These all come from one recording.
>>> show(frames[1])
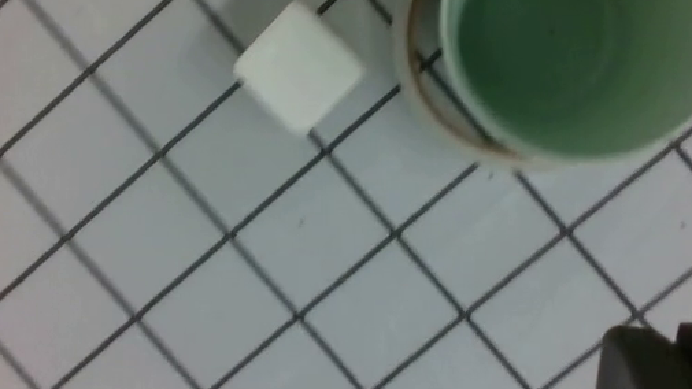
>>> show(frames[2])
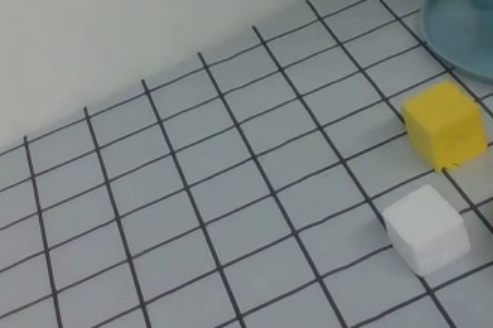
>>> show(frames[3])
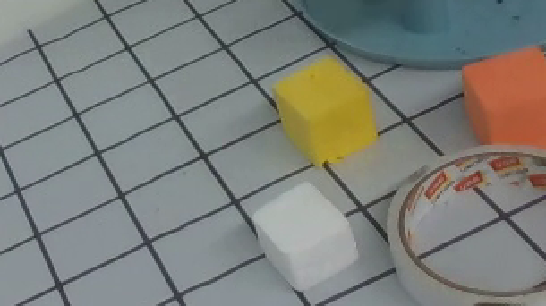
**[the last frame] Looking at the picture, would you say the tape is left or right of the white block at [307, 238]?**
right

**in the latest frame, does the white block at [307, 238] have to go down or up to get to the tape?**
up

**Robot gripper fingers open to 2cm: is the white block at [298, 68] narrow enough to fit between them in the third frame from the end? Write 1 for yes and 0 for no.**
0

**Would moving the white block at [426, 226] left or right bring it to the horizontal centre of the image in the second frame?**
left

